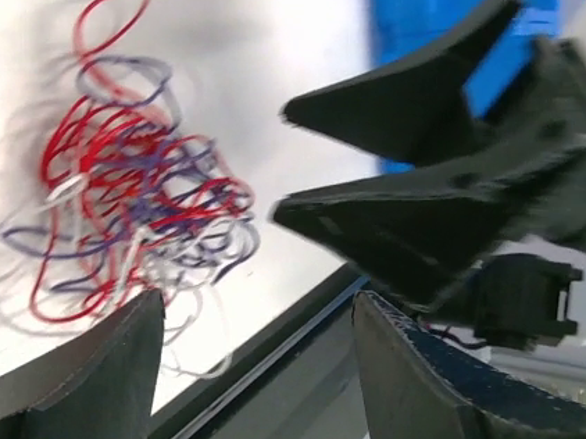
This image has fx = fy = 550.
The spot at pixel 486,182 sits 0.20 m from the camera.
The spot at pixel 79,299 sits 0.25 m from the camera.
The spot at pixel 120,9 sits 0.26 m from the camera.
The spot at pixel 64,102 sits 0.24 m from the camera.
The spot at pixel 458,229 sits 0.21 m from the camera.
The spot at pixel 153,206 sits 0.24 m from the camera.
